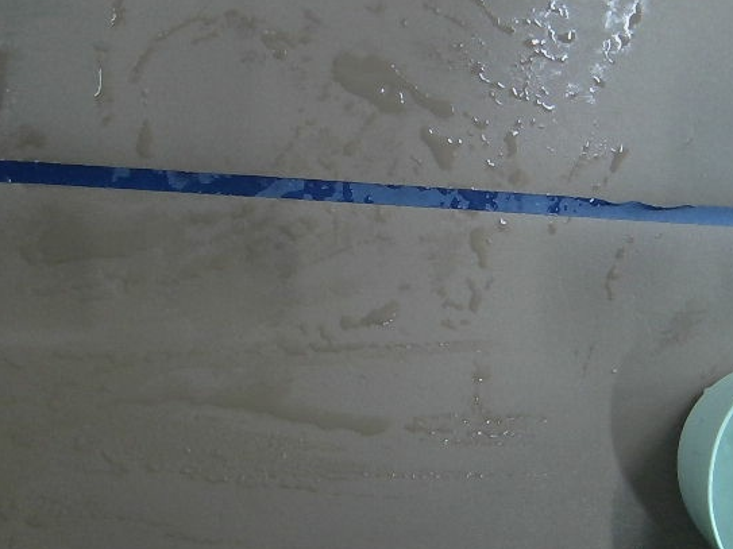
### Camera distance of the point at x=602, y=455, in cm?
Its depth is about 30.6 centimeters.

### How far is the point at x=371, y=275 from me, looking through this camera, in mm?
300 millimeters, roughly.

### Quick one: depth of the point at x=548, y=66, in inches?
12.3 inches from the camera.

